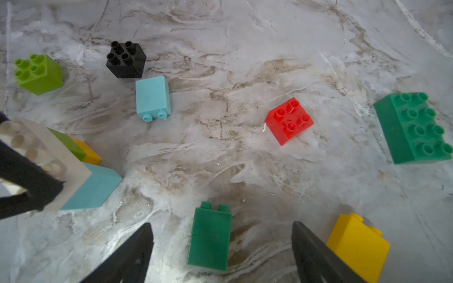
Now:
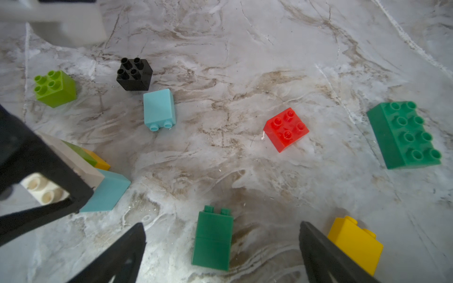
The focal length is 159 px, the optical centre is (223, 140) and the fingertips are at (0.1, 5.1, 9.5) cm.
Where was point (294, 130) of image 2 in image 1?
[298, 122]
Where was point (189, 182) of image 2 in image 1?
[185, 176]
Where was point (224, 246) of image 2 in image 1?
[221, 244]
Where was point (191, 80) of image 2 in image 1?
[188, 68]
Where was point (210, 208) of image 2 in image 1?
[207, 204]
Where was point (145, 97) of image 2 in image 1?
[138, 85]
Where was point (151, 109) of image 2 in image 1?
[144, 98]
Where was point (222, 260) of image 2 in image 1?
[219, 259]
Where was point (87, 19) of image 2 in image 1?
out of view
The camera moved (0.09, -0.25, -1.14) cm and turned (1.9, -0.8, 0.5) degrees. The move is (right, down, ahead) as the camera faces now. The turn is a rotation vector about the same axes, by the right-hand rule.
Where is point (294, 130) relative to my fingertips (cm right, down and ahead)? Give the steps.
In image 1: (298, 122)
Lens distortion: small
With the camera's turn undone = (298, 122) rotated by (-1.9, 0.8, -0.5) degrees = (300, 127)
Disparity in x = 300 − 294 = 6 px, too small to triangulate
Depth ≈ 16.1 cm
Right of the camera = (x − centre x) × depth ÷ focal length = (294 − 223) × 16.1 ÷ 159 = 7.2 cm
Down from the camera = (y − centre y) × depth ÷ focal length = (130 − 140) × 16.1 ÷ 159 = -1.0 cm
Offset = (right, down, depth) − fingertips = (7.2, -1.0, 16.1) − (0.1, 5.1, 9.5) = (7.1, -6.1, 6.6) cm
Between the fingers? no
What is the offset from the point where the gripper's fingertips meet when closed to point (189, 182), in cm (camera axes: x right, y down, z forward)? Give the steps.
In image 1: (185, 176)
Lens distortion: small
With the camera's turn undone = (185, 176) rotated by (-1.9, 0.8, -0.5) degrees = (187, 182)
Disparity in x = 187 − 189 = -2 px, too small to triangulate
Depth ≈ 16.8 cm
Right of the camera ≈ -3.5 cm
Down from the camera ≈ 4.1 cm
Offset = (right, down, depth) − fingertips = (-3.5, 4.1, 16.8) − (0.1, 5.1, 9.5) = (-3.6, -1.0, 7.3) cm
Between the fingers? no
